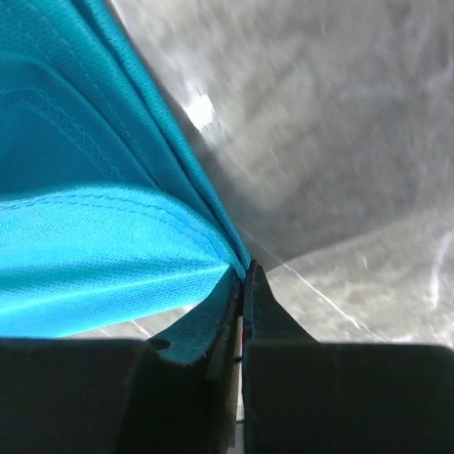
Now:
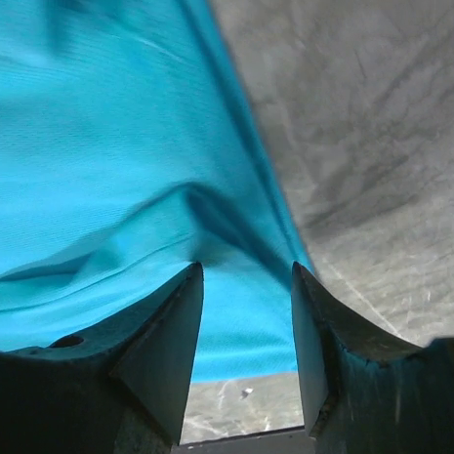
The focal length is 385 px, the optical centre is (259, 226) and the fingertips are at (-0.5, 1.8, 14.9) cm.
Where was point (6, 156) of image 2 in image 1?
out of view
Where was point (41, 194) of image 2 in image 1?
out of view
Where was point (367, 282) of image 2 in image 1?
[289, 247]
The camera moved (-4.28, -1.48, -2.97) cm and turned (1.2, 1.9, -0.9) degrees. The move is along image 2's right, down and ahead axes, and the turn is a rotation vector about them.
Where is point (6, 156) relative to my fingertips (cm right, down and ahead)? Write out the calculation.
Same point in image 1: out of view, so can't triangulate
Estimated depth ~ 13.1 cm
Right of the camera = (x - centre x) * depth / focal length = (6 - 259) * 13.1 / 385 = -8.6 cm
Down from the camera = (y - centre y) * depth / focal length = (156 - 226) * 13.1 / 385 = -2.4 cm
Offset = (right, down, depth) - fingertips = (-8.6, -2.4, 13.1) - (-0.5, 1.8, 14.9) = (-8.1, -4.2, -1.8) cm
Would the fingertips close on that exact spot? no
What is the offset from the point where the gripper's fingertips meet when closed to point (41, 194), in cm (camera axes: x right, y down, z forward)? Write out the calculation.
Same point in image 1: out of view, so can't triangulate
Estimated depth ~ 14.3 cm
Right of the camera = (x - centre x) * depth / focal length = (41 - 259) * 14.3 / 385 = -8.1 cm
Down from the camera = (y - centre y) * depth / focal length = (194 - 226) * 14.3 / 385 = -1.2 cm
Offset = (right, down, depth) - fingertips = (-8.1, -1.2, 14.3) - (-0.5, 1.8, 14.9) = (-7.6, -3.0, -0.6) cm
Would the fingertips close on that exact spot? no
